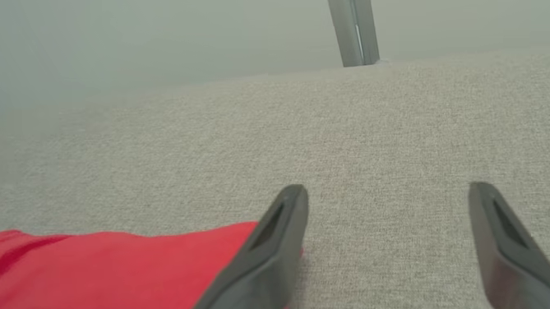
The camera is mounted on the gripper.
Give me the depth of the spot at x=204, y=205. (Unit: cm) Number only.
27.7
Give me the depth of the spot at x=131, y=126. (Unit: cm) Number only.
41.5
Give me the depth of the spot at x=474, y=2. (Unit: cm) Number only.
56.3
Give me the depth of the spot at x=129, y=278. (Unit: cm) Number only.
21.1
Give me the depth of the spot at x=390, y=177. (Unit: cm) Number only.
24.3
Give me the depth of the spot at x=323, y=0. (Unit: cm) Number only.
64.1
Camera-to-spot at x=93, y=134 range, in cm? Number only.
42.6
